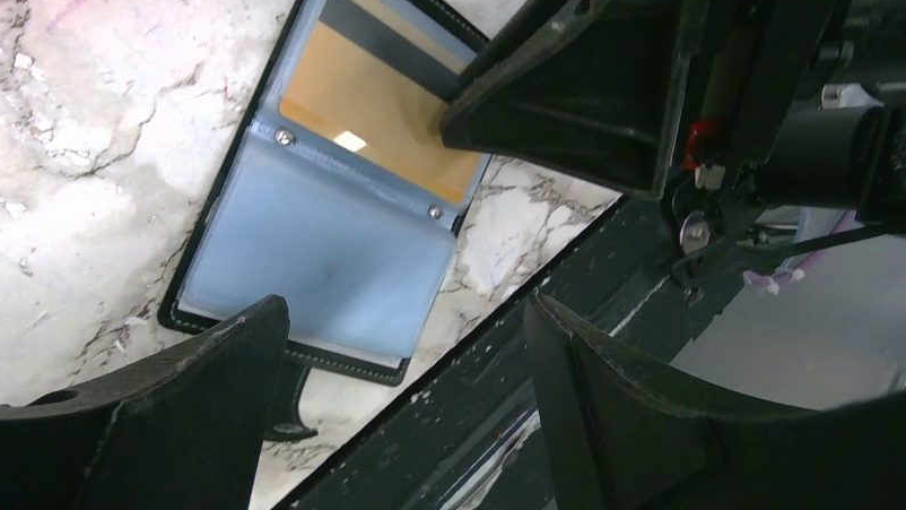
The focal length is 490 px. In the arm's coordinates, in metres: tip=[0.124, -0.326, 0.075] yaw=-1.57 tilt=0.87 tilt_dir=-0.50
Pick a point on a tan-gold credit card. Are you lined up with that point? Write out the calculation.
Tan-gold credit card: at (372, 88)
Where the gripper would land, going straight down: (347, 276)
Offset right in the picture ≈ 0.010 m
Offset up in the picture ≈ 0.072 m
Picture right, in the arm's axes = (cos(yaw), sin(yaw)) = (cos(-1.57), sin(-1.57)) = (0.001, -1.000)
Picture up, in the arm's axes = (-sin(yaw), cos(yaw)) = (1.000, 0.001)
Move = offset right × picture right + offset up × picture up = 0.010 × (0.001, -1.000) + 0.072 × (1.000, 0.001) = (0.072, -0.010) m
New position = tip + move = (0.124, -0.326) + (0.072, -0.010) = (0.196, -0.336) m
Distance to move = √(0.072² + (-0.010)²) = 0.073 m
Lined up (within 0.02 m)? 0.073 ≥ 0.02, so no
